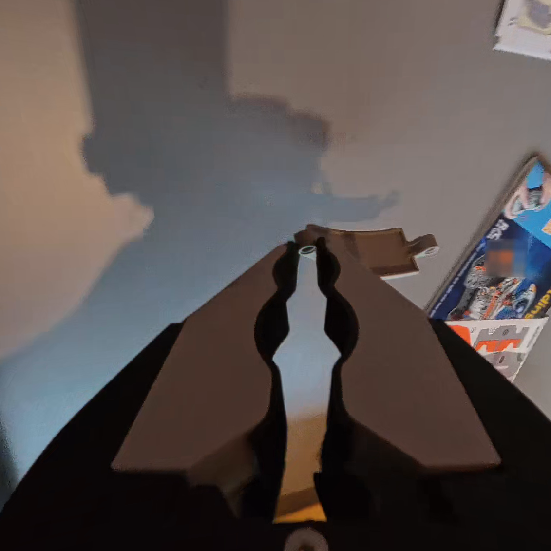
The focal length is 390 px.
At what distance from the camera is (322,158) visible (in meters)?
0.185

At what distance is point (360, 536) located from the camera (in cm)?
5.1

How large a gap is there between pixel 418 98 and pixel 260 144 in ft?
0.268

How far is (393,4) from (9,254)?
0.186 m

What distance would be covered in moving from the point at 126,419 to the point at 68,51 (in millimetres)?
127

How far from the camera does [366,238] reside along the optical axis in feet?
0.554

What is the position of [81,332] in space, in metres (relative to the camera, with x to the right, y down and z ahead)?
(-0.087, 0.026, 0.188)

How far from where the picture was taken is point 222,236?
0.188 meters

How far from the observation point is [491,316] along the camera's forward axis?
0.280 metres

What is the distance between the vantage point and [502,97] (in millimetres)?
199

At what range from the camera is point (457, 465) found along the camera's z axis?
6.1 cm

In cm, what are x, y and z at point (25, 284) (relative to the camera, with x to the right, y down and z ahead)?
(-10.0, 0.4, 17.1)

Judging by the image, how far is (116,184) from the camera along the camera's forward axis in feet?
0.536

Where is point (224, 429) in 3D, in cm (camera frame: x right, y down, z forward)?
(-0.8, 2.7, 7.1)

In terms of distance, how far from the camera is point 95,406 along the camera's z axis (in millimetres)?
78
